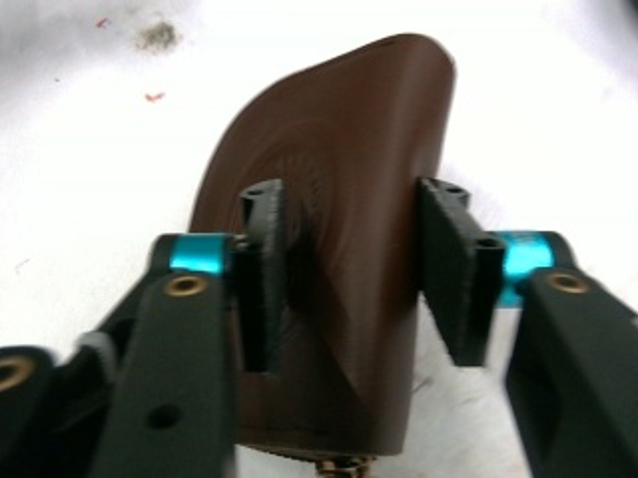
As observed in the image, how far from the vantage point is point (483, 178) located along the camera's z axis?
161 mm

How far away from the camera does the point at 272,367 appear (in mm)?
87

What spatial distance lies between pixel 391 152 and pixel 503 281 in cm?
4.0

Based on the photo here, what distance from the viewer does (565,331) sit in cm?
6.3

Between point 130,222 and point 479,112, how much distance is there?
15.3 centimetres

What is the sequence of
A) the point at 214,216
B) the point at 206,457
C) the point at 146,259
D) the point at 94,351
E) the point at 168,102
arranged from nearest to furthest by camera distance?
1. the point at 206,457
2. the point at 94,351
3. the point at 214,216
4. the point at 146,259
5. the point at 168,102

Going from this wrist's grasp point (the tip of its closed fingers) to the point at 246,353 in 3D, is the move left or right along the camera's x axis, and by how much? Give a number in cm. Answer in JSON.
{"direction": "left", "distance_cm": 2.3}

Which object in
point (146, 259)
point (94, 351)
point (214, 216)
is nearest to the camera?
point (94, 351)

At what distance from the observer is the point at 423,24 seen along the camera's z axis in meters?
0.22

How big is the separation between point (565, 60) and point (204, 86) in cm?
16.9

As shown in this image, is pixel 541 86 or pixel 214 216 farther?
pixel 541 86

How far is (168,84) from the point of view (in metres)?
0.23

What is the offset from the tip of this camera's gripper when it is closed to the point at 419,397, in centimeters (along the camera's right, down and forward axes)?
(2.1, 4.0, 1.3)

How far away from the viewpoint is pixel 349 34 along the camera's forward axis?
22.3cm

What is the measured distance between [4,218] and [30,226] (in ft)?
0.06

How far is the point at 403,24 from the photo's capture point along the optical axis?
21.9 centimetres

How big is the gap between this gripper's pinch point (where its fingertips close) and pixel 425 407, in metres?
0.05

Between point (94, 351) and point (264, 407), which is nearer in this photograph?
point (94, 351)

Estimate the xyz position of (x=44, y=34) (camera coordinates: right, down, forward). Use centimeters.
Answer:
(-18.3, -13.6, 28.6)

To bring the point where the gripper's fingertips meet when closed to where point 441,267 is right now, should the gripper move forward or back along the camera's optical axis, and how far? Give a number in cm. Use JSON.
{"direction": "back", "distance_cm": 2.1}

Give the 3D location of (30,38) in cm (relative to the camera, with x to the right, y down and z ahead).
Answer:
(-19.2, -13.4, 28.6)

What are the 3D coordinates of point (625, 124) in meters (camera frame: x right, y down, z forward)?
(0.115, -0.043, 0.162)

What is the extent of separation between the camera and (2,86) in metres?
0.26

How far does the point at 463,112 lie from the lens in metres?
0.18

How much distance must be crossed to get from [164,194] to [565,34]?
193mm

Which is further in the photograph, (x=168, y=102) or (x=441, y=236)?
(x=168, y=102)

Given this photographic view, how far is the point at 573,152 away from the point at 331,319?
12.4 cm
